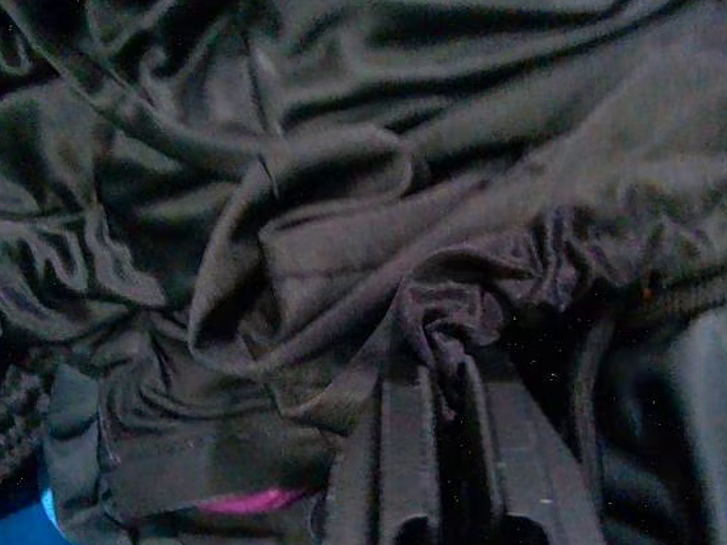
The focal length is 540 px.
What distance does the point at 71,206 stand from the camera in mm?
164

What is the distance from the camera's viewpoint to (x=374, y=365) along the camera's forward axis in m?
0.094

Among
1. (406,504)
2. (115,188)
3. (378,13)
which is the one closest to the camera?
(406,504)

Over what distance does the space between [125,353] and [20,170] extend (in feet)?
0.204

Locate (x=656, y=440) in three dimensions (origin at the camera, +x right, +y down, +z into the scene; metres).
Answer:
(0.052, 0.030, 0.092)

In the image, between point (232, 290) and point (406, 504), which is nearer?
point (406, 504)

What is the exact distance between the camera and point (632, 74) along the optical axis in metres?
0.092

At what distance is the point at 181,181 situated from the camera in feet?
0.469

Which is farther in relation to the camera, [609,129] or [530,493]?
[609,129]

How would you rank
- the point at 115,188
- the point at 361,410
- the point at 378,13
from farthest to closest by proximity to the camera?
the point at 115,188
the point at 378,13
the point at 361,410

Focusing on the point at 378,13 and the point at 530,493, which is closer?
the point at 530,493

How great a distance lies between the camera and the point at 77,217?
163 millimetres

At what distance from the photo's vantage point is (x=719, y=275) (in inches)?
3.50

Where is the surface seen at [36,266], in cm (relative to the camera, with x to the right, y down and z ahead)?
(-9.1, -0.2, 15.2)

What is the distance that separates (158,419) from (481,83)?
118mm

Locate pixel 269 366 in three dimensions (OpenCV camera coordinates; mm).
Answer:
(-21, 21, 118)

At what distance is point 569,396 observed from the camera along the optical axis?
9.9 cm

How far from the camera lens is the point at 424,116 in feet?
0.375

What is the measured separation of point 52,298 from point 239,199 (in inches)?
2.82

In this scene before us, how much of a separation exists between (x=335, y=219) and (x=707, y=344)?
73mm

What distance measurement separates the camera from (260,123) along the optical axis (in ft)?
0.436

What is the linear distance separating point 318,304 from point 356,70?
0.053 meters

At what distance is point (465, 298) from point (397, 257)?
0.017 m
